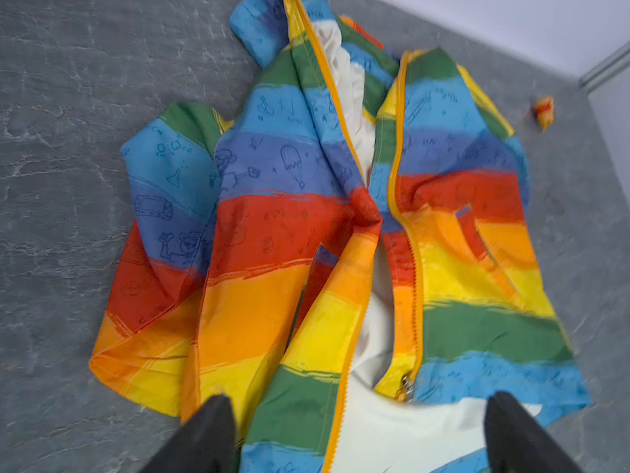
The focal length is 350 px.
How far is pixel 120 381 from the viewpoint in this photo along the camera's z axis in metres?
0.273

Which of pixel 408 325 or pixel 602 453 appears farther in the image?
pixel 602 453

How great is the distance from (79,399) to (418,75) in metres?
0.428

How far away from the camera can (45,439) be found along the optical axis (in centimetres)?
25.6

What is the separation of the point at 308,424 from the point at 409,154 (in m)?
0.286

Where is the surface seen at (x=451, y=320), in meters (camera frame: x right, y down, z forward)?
(0.138, 0.077, 0.344)

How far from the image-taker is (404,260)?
1.110ft

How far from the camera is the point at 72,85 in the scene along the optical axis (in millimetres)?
331

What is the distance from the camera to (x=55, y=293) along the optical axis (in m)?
0.282

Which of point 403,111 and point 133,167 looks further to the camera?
point 403,111

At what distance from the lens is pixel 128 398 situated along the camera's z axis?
0.271m

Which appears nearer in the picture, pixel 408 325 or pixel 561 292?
pixel 408 325

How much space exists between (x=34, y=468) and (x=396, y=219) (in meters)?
0.324

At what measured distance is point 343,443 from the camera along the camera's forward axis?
31.4 cm

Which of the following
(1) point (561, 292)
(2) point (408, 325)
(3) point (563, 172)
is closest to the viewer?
(2) point (408, 325)

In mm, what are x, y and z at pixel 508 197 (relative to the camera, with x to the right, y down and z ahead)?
(242, -46, 414)

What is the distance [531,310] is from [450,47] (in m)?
0.417

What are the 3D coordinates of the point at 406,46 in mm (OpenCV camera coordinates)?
(145, -277, 522)

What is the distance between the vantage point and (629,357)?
483 mm

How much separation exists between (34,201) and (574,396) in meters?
0.546

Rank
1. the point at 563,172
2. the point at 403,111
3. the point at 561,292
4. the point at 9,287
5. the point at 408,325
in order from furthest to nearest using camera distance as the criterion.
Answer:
the point at 563,172 > the point at 561,292 > the point at 403,111 > the point at 408,325 > the point at 9,287

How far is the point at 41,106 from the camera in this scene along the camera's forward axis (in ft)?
1.039

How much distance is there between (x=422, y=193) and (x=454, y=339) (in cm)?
15.8
